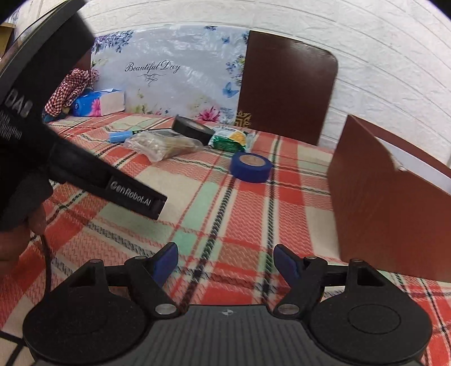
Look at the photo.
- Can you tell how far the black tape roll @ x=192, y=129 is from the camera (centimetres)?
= 31.0
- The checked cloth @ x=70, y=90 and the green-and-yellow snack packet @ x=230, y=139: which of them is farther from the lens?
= checked cloth
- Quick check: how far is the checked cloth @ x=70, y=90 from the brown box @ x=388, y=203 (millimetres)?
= 679
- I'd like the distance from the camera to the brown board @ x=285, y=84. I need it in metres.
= 0.403
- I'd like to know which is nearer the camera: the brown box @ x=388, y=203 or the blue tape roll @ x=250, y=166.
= brown box
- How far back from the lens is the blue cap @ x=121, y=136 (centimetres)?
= 29.8
